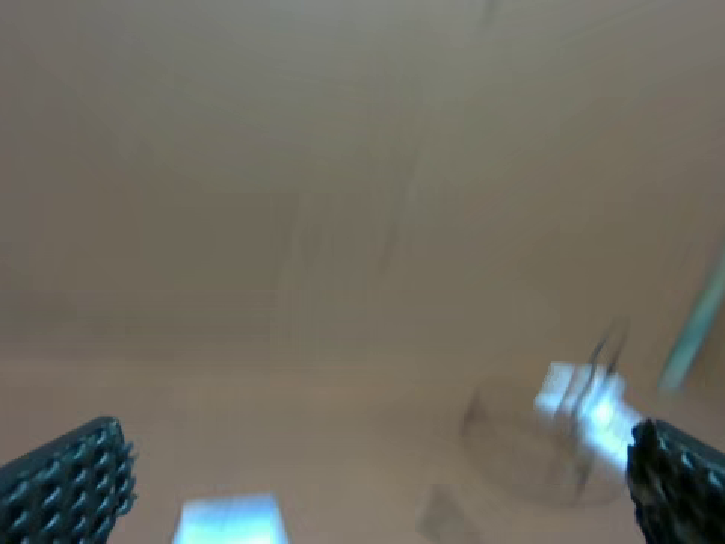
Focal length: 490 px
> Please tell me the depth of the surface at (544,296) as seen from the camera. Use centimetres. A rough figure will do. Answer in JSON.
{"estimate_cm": 82}
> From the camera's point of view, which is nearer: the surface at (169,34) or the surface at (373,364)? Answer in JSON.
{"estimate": "surface at (169,34)"}
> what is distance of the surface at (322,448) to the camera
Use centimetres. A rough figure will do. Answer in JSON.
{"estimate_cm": 52}
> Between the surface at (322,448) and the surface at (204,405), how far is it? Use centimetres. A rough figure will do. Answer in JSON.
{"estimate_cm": 14}
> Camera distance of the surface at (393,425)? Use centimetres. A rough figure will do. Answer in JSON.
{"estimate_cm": 60}
